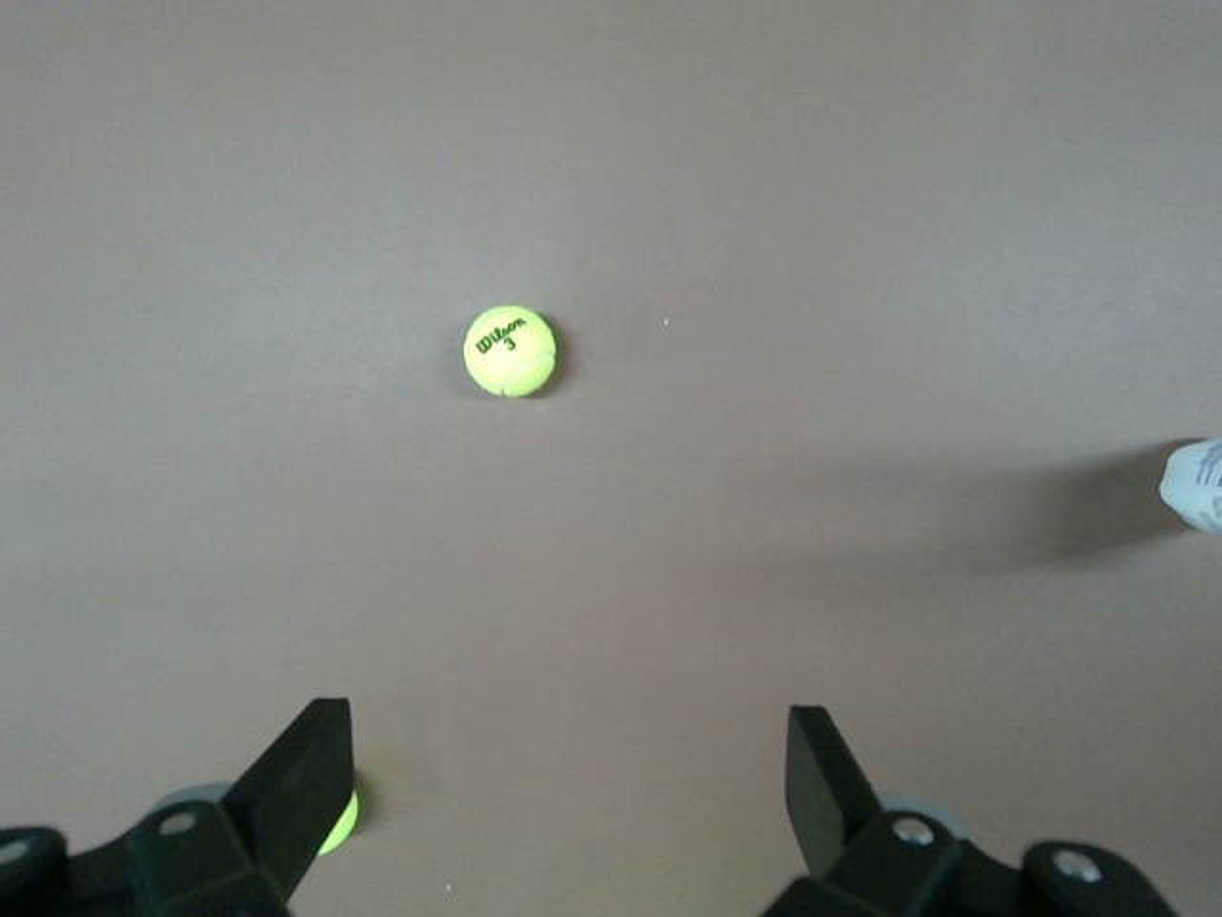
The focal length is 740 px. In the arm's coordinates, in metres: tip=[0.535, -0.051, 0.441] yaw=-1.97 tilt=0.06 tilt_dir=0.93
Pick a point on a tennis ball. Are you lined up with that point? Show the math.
Tennis ball: pixel (510, 344)
Where the gripper would land: (636, 501)
Error right in the image ≈ -0.086 m
Error up in the image ≈ 0.125 m
Image right, in the arm's axes = (cos(yaw), sin(yaw)) = (cos(-1.97), sin(-1.97)) = (-0.389, -0.921)
Image up, in the arm's axes = (-sin(yaw), cos(yaw)) = (0.921, -0.389)
Move = error right × image right + error up × image up = -0.086 × (-0.389, -0.921) + 0.125 × (0.921, -0.389) = (0.149, 0.031) m
New position = tip + move = (0.535, -0.051) + (0.149, 0.031) = (0.684, -0.020) m
Length of the move = √(0.149² + 0.031²) = 0.152 m
Lined up (within 0.02 m)? 0.152 ≥ 0.02, so no
